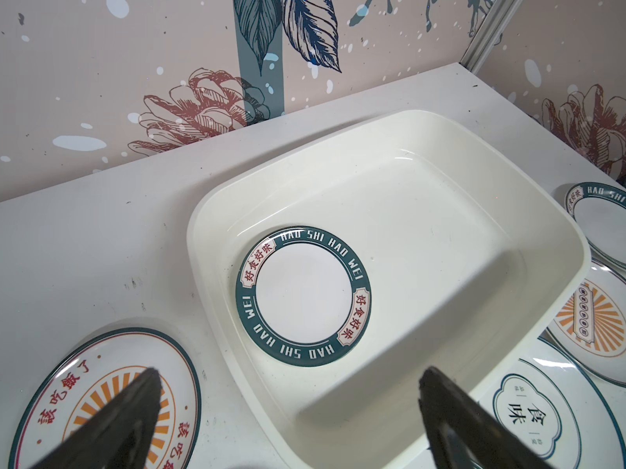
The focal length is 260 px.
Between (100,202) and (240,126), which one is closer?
(100,202)

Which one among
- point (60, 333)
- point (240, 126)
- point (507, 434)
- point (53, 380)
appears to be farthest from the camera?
point (240, 126)

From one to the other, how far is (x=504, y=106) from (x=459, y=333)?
56.0cm

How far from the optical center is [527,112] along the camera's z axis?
28.04 inches

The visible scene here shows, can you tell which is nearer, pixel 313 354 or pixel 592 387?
pixel 313 354

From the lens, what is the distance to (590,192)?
54.0 cm

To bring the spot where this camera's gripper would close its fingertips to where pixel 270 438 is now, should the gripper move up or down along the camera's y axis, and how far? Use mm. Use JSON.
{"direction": "down", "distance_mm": 108}

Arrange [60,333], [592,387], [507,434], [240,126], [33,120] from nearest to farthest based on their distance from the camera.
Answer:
[507,434], [60,333], [33,120], [592,387], [240,126]

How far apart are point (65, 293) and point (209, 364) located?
21.6 cm

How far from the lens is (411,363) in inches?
13.66

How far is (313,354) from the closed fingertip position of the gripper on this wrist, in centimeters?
24.6

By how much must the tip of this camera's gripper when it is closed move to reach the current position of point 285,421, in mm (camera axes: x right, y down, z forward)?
(-22, 141, 195)

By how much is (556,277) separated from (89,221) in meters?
0.653

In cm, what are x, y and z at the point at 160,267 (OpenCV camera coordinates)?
(-21.7, 4.3, 35.8)

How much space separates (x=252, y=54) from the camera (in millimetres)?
440

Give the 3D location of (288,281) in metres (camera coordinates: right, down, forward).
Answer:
(-0.036, 0.061, 0.370)

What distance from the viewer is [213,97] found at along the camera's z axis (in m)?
0.453

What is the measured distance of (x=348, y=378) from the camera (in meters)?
0.327

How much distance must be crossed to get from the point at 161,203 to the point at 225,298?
0.634 feet

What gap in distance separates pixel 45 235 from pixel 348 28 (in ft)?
1.997

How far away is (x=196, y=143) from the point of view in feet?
1.559

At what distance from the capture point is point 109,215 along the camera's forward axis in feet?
1.252

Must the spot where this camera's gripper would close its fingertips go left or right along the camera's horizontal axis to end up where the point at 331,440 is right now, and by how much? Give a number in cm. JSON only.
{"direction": "right", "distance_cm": 2.7}

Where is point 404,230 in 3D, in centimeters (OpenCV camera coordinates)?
(14.4, -0.7, 44.1)

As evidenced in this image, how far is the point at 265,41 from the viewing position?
1.435ft

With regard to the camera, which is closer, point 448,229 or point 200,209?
point 200,209

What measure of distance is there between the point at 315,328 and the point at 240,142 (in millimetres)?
343
